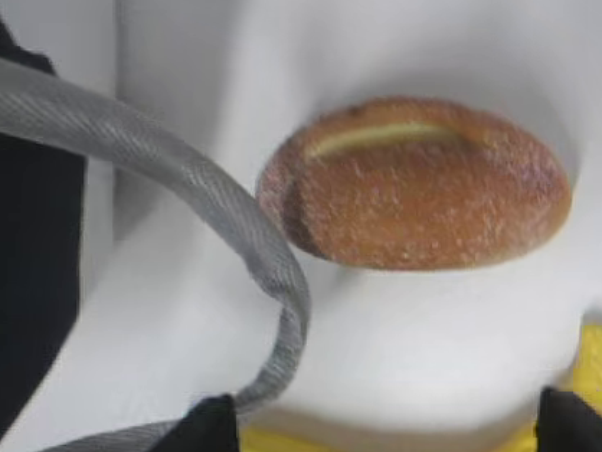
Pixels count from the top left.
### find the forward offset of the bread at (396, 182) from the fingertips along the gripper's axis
5.2 inches

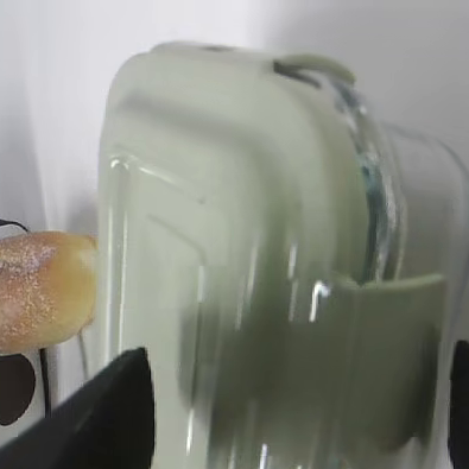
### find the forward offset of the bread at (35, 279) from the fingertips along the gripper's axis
6.8 inches

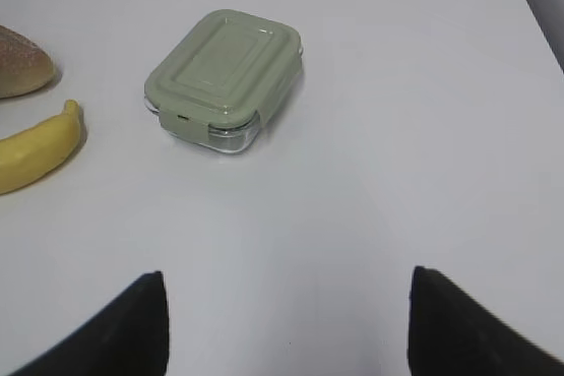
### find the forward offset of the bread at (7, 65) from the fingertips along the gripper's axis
14.4 inches

